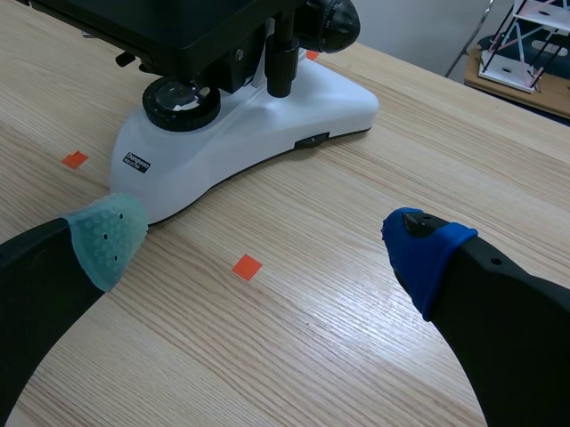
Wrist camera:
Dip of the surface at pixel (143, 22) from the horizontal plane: 6°
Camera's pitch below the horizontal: 56°
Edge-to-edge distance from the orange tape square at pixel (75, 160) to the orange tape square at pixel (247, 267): 0.20 meters
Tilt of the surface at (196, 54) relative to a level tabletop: 84°
